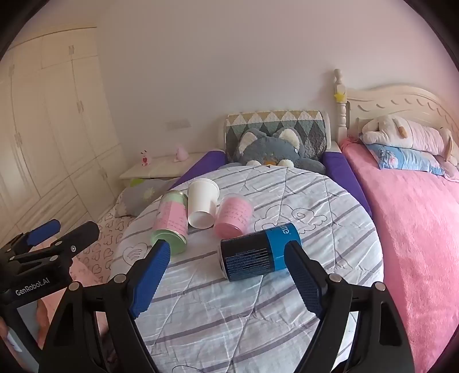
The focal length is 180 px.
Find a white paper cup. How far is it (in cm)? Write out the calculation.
Position in the image: (203, 190)
Endpoints: (203, 178), (203, 228)
Size in the image = 228 - 178 = 50 px
Real size ≈ 10.9 cm
Distance from the camera = focal length * real size / size in the image = 180 * 10.9 / 50 = 39.2 cm
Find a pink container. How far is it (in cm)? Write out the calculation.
Position in the image: (236, 209)
Endpoints: (218, 212), (249, 222)
Size in the image = sqrt((249 - 218)^2 + (222 - 212)^2) = 33 px
Real size ≈ 5.8 cm
Distance from the camera = focal length * real size / size in the image = 180 * 5.8 / 33 = 31.6 cm
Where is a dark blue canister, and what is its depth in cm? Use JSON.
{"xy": [254, 254], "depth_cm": 21.6}
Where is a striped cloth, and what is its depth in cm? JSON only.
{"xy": [208, 323], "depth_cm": 18.8}
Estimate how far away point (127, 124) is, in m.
1.62
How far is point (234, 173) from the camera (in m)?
0.53
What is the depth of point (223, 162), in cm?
112.8
